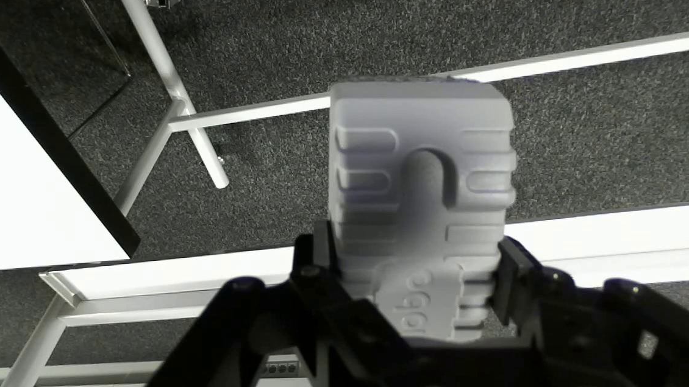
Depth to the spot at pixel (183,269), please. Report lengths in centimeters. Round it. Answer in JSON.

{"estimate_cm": 51}

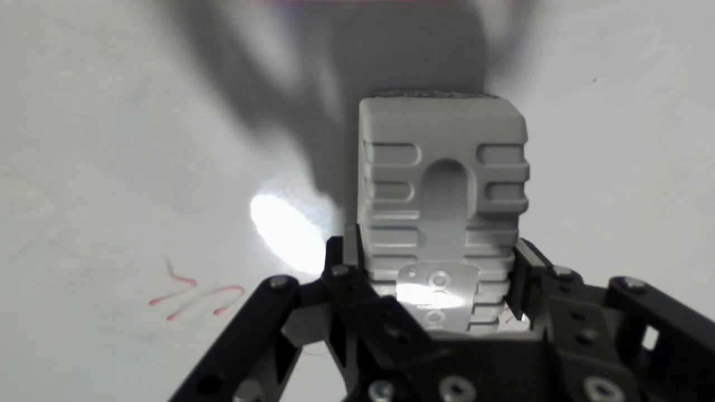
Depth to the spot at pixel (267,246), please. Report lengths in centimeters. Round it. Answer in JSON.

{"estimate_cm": 20}

